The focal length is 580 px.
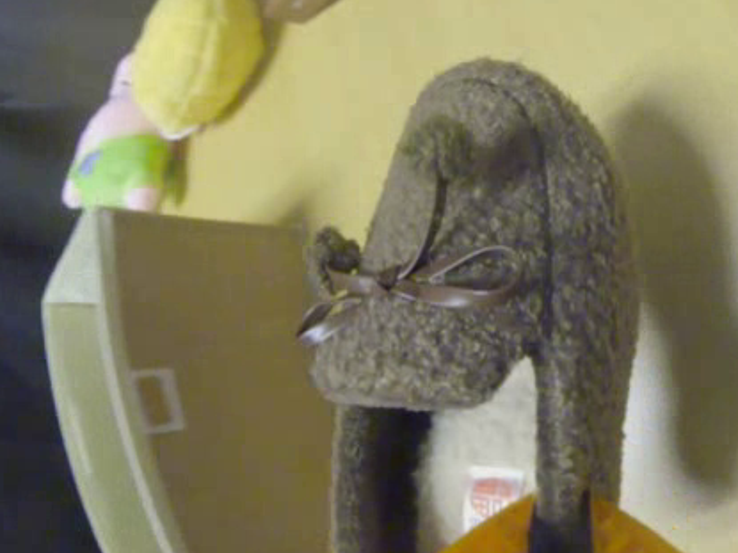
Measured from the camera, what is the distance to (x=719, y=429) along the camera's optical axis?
0.223m

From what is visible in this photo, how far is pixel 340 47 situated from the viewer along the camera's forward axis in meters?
0.475

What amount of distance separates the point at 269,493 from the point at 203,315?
135 millimetres

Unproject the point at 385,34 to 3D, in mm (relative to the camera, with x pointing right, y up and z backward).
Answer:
(-1, 219, -435)

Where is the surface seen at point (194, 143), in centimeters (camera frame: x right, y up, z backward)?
(-21.5, 17.2, -65.3)

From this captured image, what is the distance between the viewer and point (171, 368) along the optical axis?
1.138 ft

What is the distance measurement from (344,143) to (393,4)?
13.9cm

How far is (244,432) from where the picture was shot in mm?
361

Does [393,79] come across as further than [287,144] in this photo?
No

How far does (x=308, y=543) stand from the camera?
349mm

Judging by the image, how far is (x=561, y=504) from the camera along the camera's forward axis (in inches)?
4.62

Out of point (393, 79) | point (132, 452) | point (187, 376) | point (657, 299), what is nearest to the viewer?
point (657, 299)

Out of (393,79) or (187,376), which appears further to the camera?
(393,79)

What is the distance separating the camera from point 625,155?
27.7 centimetres

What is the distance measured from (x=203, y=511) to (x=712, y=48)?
411 millimetres

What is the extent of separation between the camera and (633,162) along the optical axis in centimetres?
27.4

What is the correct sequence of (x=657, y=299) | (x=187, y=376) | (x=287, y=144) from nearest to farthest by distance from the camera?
(x=657, y=299)
(x=187, y=376)
(x=287, y=144)

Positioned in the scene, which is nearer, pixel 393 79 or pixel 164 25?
pixel 393 79

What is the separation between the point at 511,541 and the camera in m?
0.112

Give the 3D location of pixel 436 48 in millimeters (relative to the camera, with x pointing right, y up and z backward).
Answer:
(38, 186, -391)

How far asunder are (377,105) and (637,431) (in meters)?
0.315

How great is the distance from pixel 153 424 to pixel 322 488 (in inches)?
5.05

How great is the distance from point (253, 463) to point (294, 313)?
0.433 ft
